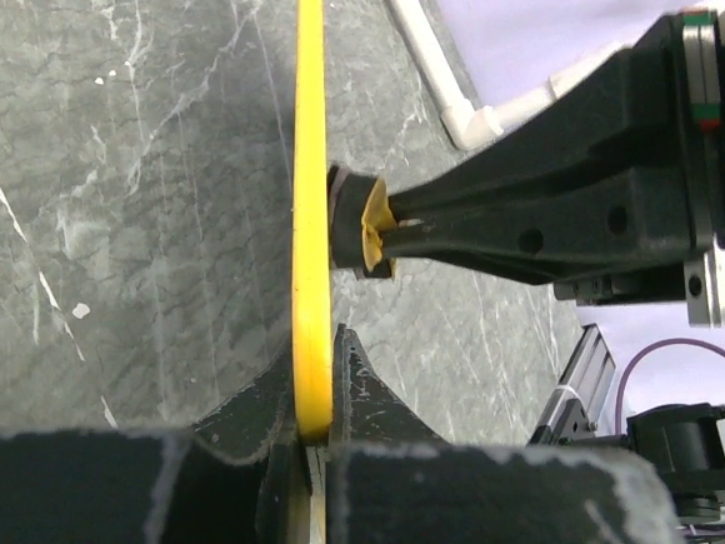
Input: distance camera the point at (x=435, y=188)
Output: The distance between the lens and the point at (x=435, y=188) is 19.3 centimetres.
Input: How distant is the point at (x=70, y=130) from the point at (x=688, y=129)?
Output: The 3D distance between the point at (x=688, y=129) and the point at (x=70, y=130) comes to 24.8 centimetres.
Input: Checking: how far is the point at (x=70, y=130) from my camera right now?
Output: Measured from the camera, the point at (x=70, y=130) is 25.0 centimetres away.
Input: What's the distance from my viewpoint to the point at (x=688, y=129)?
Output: Relative to the camera, the point at (x=688, y=129) sits at a depth of 12.9 centimetres.
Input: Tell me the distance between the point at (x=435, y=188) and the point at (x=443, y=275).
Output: The real-world distance between the point at (x=435, y=188) and the point at (x=443, y=275) is approximately 28.9 centimetres.
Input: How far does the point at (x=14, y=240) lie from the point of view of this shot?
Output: The depth of the point at (x=14, y=240) is 21.5 centimetres.
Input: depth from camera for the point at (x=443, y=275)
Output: Judging by eye, the point at (x=443, y=275) is 47.6 centimetres from the camera.
